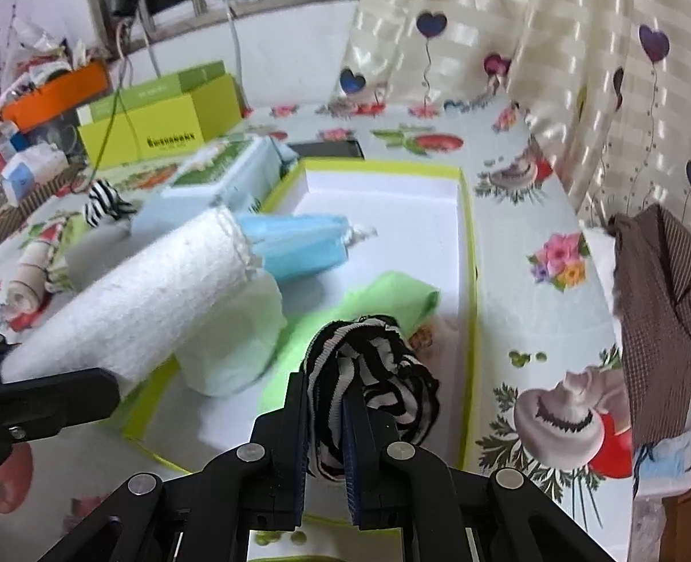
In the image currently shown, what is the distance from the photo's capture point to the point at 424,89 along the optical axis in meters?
0.500

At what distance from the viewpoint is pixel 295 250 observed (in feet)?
0.716

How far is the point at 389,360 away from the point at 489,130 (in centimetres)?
41.1

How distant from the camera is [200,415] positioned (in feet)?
0.566

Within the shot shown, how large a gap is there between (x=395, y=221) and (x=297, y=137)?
266 millimetres

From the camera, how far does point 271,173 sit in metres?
0.292

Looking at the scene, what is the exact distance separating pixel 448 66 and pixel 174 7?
21.80 inches

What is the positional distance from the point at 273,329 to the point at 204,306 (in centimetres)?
7.5

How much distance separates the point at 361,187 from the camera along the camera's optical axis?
32.9 cm

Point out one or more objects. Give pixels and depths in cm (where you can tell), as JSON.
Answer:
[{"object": "striped cloth", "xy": [371, 377], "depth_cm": 11.4}, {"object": "open green-edged box", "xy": [464, 257]}, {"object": "flowered tablecloth", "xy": [537, 223], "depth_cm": 26.5}]

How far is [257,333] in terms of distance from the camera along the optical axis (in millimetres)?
170

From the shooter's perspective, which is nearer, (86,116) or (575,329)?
(575,329)

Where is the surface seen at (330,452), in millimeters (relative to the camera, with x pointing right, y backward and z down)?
(-4, -106, 56)

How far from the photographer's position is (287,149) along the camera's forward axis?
0.329 metres

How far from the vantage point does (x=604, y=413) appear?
0.479ft

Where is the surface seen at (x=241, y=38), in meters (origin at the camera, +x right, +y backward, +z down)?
(-0.180, -0.510, -0.445)

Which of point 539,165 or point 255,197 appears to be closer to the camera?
point 255,197
